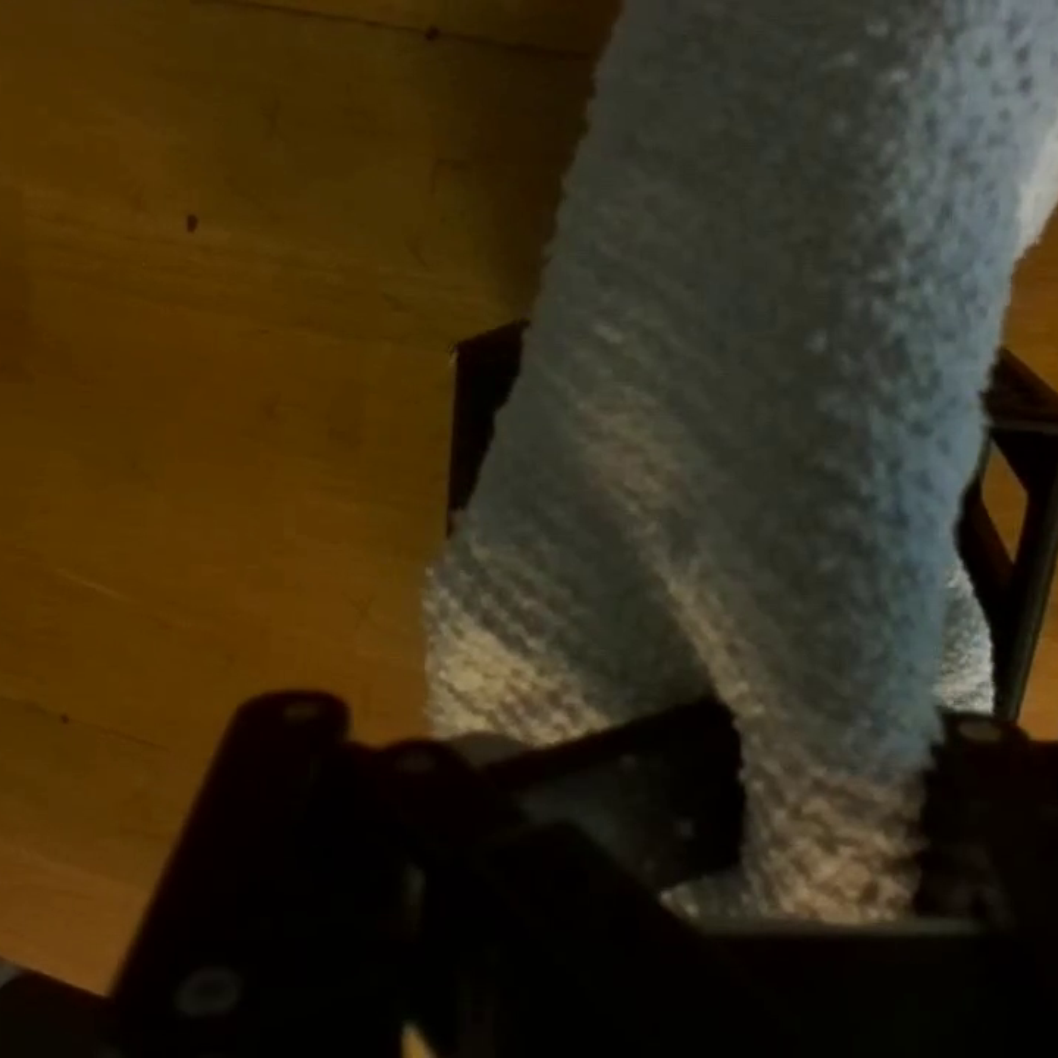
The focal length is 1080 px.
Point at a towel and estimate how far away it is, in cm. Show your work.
Location: (704, 545)
Edges: (513, 395), (971, 471)
Apparent size = √((971 - 513)² + (471 - 395)²) = 464 px
Physical size ≈ 5.9 cm
Depth = focal length × physical size / apparent size = 1080 × 5.9 / 464 = 13.7 cm
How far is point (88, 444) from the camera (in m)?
0.447
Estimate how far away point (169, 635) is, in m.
0.464
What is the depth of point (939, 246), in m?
0.124
